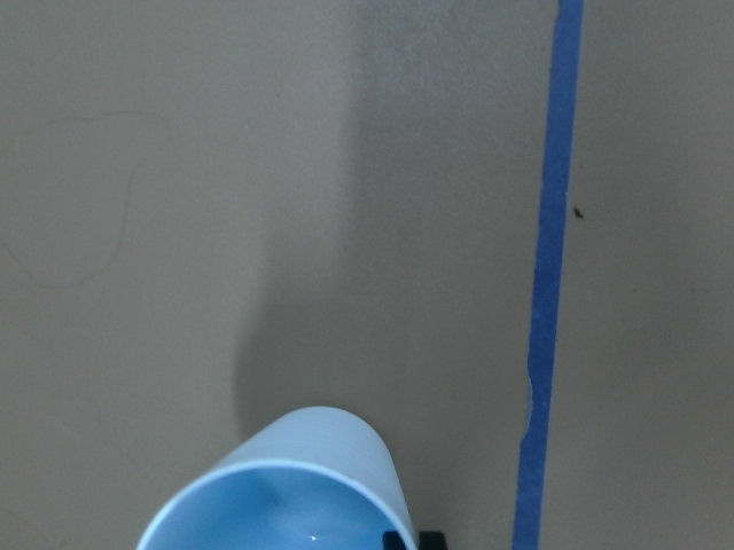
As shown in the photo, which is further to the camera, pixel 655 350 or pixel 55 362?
pixel 55 362

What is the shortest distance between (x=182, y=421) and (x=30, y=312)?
0.265 feet

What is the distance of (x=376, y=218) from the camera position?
211 mm

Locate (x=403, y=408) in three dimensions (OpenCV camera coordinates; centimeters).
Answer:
(1.5, 5.5, 21.4)

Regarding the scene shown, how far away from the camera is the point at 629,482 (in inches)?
8.20

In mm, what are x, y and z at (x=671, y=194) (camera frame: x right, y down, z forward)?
(116, -30, 202)

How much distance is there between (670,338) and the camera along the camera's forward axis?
0.205 metres

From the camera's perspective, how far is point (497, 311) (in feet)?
0.687

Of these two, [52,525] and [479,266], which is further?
[52,525]

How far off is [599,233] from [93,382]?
0.710 feet

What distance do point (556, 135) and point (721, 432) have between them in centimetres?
13.2

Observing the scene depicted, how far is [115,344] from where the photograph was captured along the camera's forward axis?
22.3 cm

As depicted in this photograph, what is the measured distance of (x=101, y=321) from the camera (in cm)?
22.3

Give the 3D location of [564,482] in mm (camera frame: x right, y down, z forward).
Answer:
(79, 84, 210)

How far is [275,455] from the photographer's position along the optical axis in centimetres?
15.1

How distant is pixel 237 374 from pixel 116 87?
0.128 m

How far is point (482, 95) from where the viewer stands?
8.09 inches

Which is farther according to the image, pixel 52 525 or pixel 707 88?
pixel 52 525

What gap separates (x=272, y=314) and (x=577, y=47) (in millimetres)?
158

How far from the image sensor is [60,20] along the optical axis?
218mm
